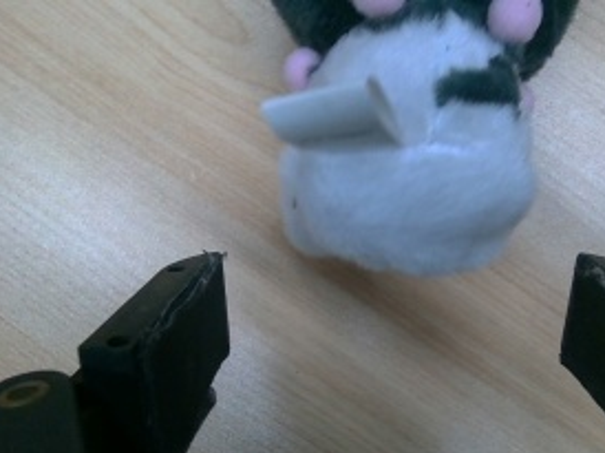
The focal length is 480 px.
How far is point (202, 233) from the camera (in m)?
0.134
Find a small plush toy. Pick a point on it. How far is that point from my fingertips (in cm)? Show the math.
Where the fingertips would meet: at (394, 292), depth: about 11.2 cm
Small plush toy: at (407, 199), depth: about 8.2 cm
Forward = object depth - fingertip depth = 8.2 - 11.2 = -3.0 cm
Right of the fingertips: about 0.0 cm
Down from the fingertips: about -1.8 cm
Straight-line distance = sqrt(forward^2 + right^2 + down^2) = sqrt((-3.0)^2 + 0.0^2 + (-1.8)^2) = 3.5 cm
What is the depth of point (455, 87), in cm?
8.0
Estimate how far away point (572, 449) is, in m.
0.136
